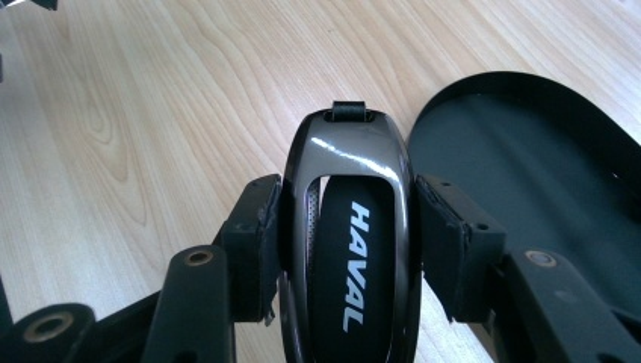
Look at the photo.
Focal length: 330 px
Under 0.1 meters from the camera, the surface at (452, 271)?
yep
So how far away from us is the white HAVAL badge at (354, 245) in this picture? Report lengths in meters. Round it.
about 0.08 meters
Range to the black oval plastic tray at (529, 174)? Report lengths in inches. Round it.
about 10 inches
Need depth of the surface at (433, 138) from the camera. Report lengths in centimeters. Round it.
about 26 centimeters
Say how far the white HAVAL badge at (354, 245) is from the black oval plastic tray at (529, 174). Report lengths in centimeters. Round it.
about 22 centimeters
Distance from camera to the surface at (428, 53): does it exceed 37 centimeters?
nope
